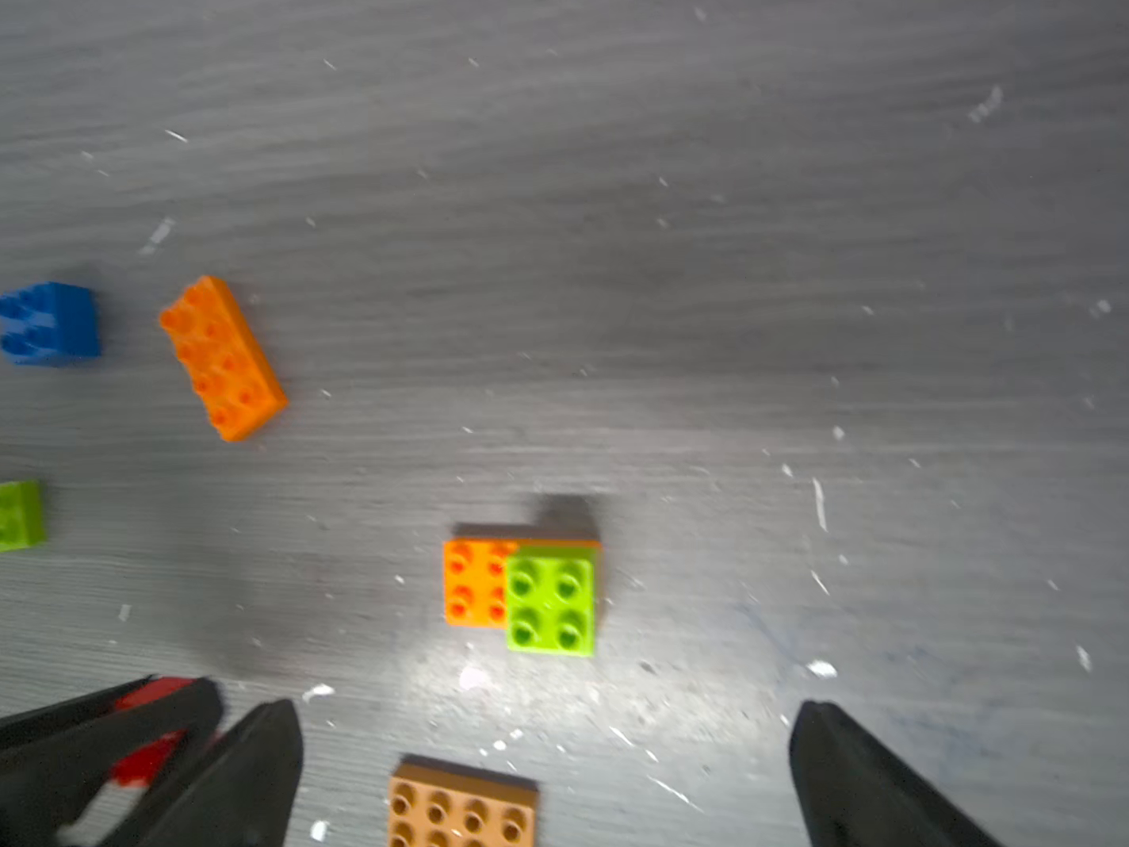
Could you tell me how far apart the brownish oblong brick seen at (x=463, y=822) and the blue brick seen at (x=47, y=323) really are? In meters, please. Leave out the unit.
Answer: 0.28
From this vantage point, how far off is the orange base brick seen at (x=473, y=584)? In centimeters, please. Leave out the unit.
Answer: 21
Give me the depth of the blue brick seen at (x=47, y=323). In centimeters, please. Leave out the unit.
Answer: 25
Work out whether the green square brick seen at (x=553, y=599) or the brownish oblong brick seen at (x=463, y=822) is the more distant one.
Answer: brownish oblong brick
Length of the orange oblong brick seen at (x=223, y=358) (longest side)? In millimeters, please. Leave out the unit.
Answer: 66
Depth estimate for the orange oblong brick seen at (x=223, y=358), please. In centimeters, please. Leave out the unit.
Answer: 23
